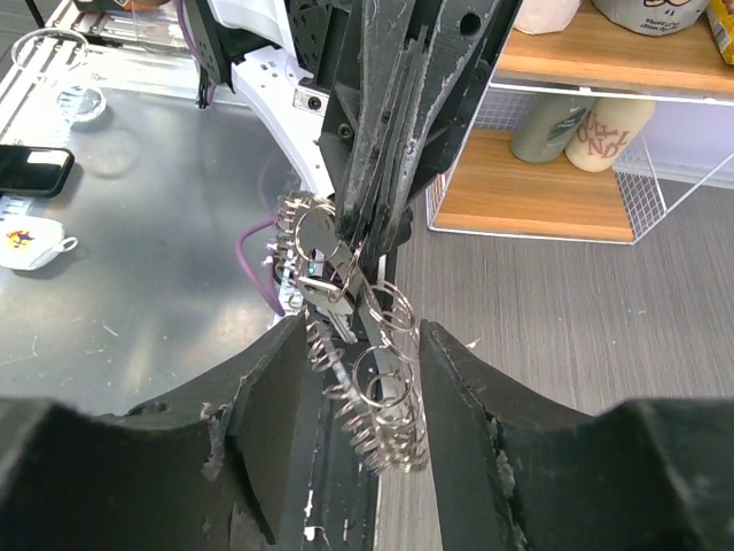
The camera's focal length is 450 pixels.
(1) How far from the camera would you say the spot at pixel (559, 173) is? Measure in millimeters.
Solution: 669
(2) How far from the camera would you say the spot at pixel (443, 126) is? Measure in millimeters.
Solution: 188
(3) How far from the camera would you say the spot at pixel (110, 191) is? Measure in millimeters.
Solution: 586
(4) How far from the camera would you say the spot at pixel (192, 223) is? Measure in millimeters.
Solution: 578
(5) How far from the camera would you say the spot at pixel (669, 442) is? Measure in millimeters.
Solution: 33
